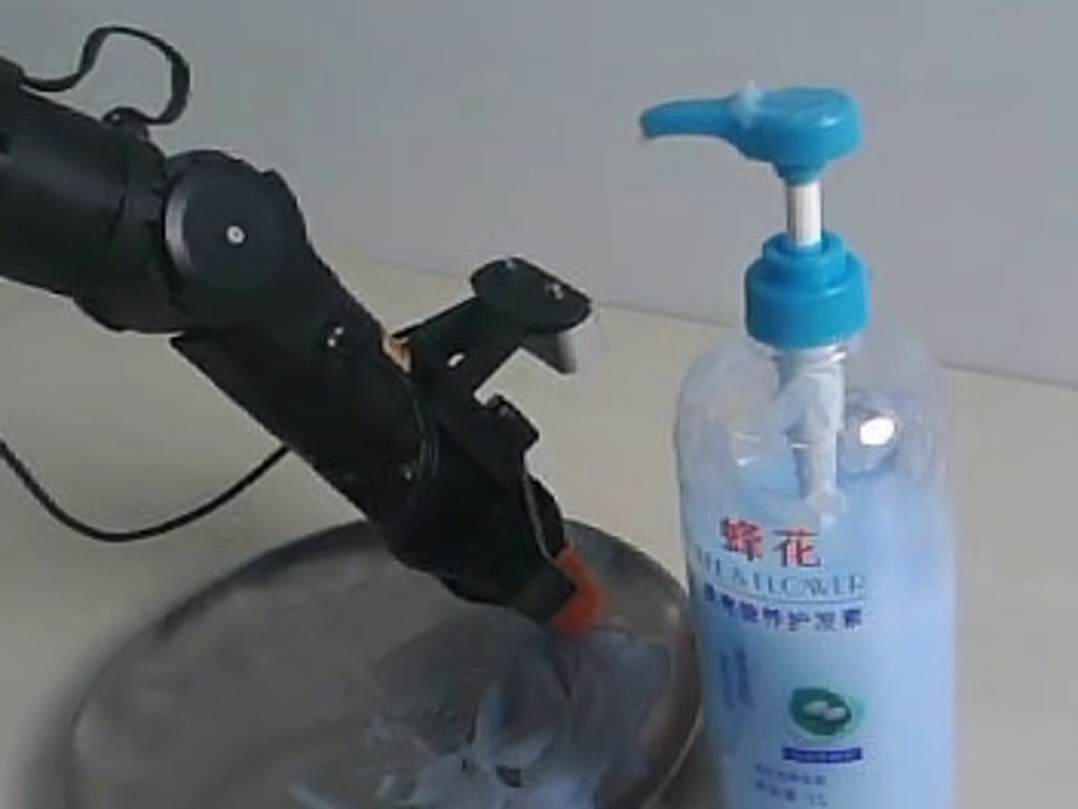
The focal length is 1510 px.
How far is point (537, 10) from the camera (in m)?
0.807
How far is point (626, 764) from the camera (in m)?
0.576
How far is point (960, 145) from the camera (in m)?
0.727
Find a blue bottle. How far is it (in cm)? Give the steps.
Position in the image: (810, 421)
Opposite edges: (682, 494), (944, 466)
Span in the image = √((944 − 682)² + (494 − 466)²) = 263 px
Physical span ≈ 8.0 cm
Distance from the camera = focal length × physical span / span in the image = 1510 × 8.0 / 263 = 45.9 cm
